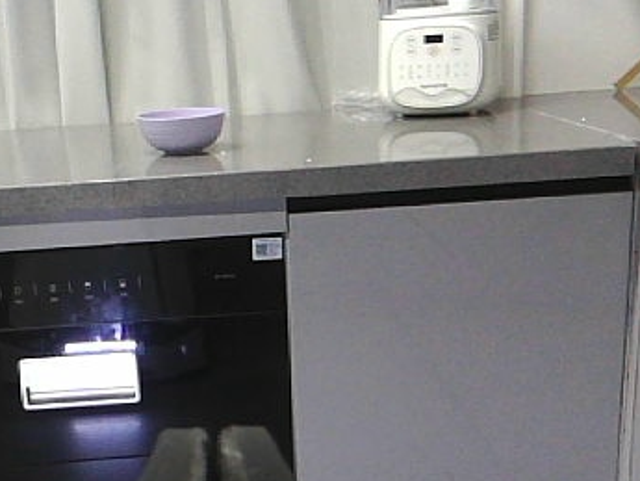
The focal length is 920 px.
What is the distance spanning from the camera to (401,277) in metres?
1.264

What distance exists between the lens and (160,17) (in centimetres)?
175.5

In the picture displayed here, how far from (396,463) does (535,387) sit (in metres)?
0.221

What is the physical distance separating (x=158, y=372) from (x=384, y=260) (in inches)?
13.57

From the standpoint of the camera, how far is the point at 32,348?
1.230 metres

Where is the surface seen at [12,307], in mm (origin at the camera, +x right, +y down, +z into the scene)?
(-412, 90, 1211)

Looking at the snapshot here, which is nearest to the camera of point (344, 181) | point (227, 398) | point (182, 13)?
point (344, 181)

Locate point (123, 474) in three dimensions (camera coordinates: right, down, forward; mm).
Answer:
(-279, 334, 1296)

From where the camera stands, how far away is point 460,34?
1545 millimetres

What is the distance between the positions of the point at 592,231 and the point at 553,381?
218 mm

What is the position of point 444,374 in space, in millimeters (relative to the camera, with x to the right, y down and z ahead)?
(171, 186, 1311)

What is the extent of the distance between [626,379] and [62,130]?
1.041 meters

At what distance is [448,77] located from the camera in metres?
1.563

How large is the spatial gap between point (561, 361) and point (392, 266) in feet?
0.905

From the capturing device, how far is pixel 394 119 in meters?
1.605

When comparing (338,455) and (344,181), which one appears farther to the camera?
(338,455)

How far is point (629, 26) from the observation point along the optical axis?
1862 mm

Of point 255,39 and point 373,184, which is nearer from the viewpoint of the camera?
point 373,184

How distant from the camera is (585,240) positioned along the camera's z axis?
4.197 ft

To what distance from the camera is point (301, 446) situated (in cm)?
131.9

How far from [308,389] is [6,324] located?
1.394 ft

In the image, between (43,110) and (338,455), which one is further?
(43,110)

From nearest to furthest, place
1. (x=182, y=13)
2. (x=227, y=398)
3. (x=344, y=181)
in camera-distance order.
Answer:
(x=344, y=181) < (x=227, y=398) < (x=182, y=13)
